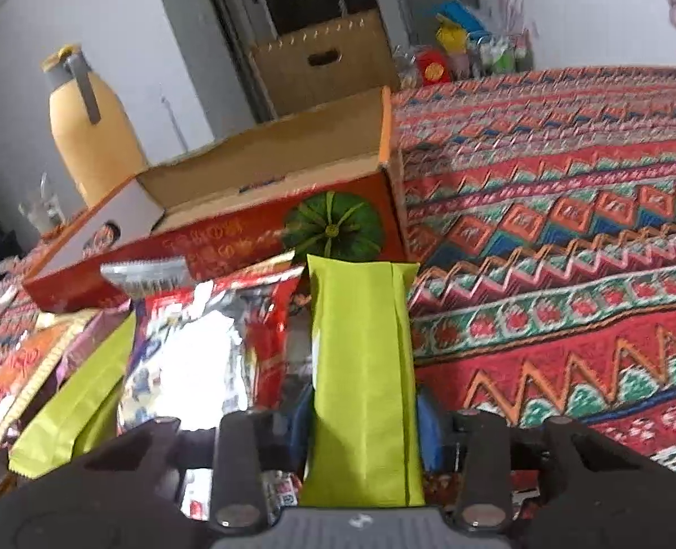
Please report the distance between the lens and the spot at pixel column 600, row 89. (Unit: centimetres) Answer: 45.1cm
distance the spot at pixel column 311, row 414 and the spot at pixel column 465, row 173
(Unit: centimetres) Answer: 27.7cm
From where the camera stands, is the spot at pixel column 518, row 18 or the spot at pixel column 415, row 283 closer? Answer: the spot at pixel column 415, row 283
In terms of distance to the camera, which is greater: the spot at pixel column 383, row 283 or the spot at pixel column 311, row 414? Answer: the spot at pixel column 383, row 283
